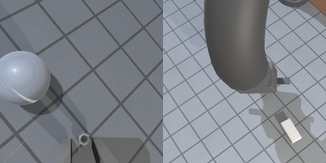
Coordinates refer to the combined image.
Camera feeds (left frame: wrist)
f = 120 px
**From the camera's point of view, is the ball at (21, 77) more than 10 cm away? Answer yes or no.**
no

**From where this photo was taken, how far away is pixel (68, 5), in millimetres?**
135 mm

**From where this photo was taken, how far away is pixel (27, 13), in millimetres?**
120 mm

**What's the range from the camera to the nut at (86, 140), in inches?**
4.4 in

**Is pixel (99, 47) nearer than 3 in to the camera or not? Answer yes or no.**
no

